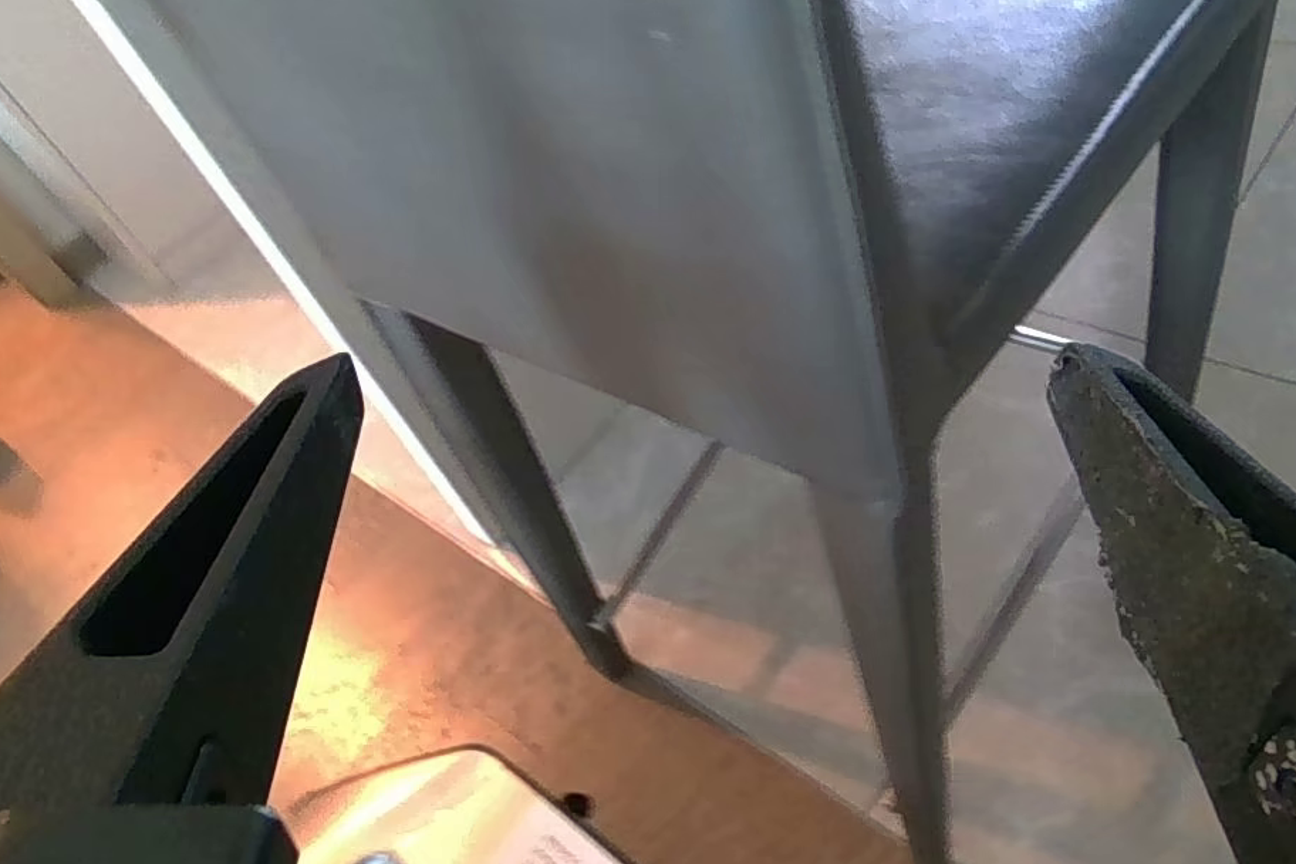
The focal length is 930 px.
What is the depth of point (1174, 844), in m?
0.69
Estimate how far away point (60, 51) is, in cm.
142.2
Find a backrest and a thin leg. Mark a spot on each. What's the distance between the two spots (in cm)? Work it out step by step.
Backrest: pixel (512, 67), depth ≈ 27.2 cm
Thin leg: pixel (1207, 135), depth ≈ 55.7 cm
Gap in the image plane ≈ 38.9 cm
Depth gap = 55.7 - 27.2 = 28.5 cm
Distance = √(gap in the image plane² + depth gap²) = √(38.9² + 28.5²) = 48.2 cm
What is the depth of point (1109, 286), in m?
1.06
